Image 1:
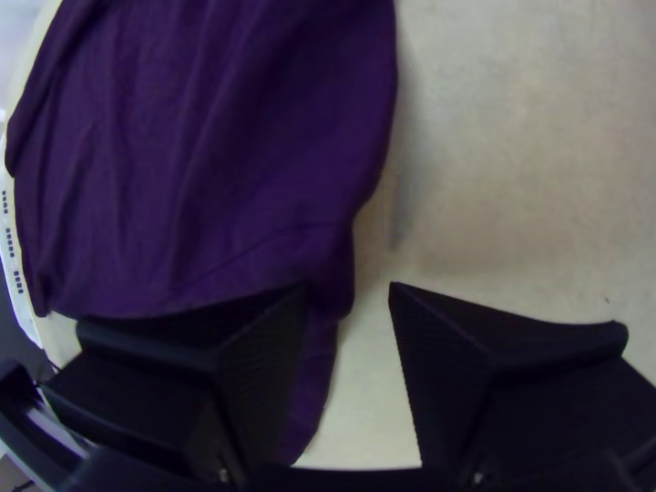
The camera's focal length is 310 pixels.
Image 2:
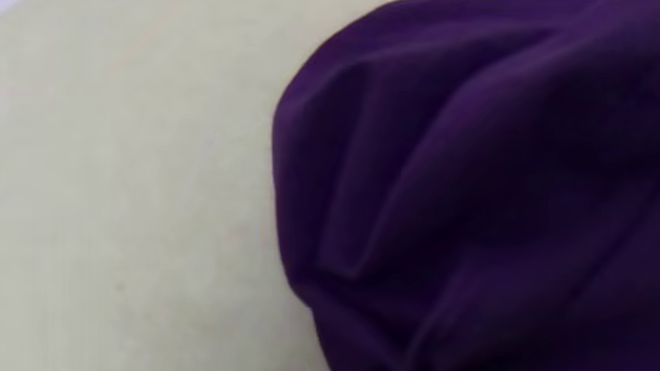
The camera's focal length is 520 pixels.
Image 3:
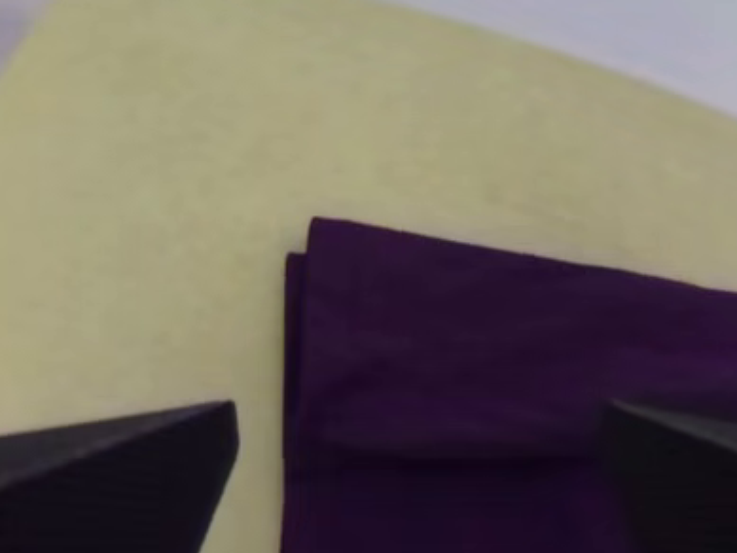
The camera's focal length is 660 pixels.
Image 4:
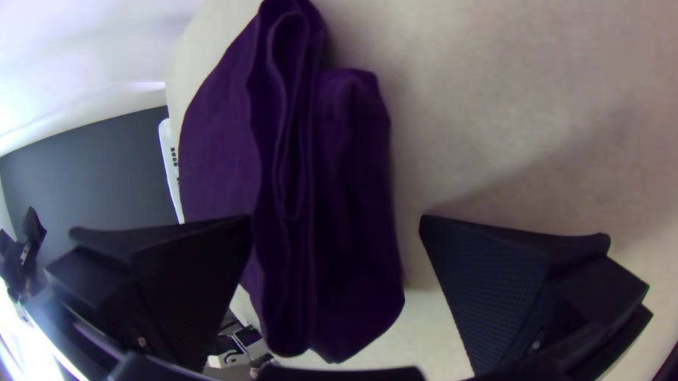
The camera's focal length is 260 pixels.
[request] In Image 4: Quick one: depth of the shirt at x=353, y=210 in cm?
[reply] Roughly 11.4 centimeters.
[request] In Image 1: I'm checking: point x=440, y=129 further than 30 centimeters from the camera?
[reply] No.
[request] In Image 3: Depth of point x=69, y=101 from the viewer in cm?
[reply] Roughly 31.7 centimeters.
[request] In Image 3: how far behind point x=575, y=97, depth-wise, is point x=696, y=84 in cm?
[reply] Roughly 11.8 centimeters.
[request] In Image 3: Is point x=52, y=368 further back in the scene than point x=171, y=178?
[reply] No.
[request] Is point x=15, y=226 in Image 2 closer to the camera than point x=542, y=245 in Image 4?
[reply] No.
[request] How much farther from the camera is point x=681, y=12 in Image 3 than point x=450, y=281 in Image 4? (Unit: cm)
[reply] 37.1 centimeters.
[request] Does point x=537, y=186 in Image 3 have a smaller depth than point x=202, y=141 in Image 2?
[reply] No.
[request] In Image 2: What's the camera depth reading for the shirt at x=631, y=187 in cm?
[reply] Roughly 11.6 centimeters.
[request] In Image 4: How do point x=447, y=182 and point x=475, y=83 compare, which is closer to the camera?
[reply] Point x=475, y=83.
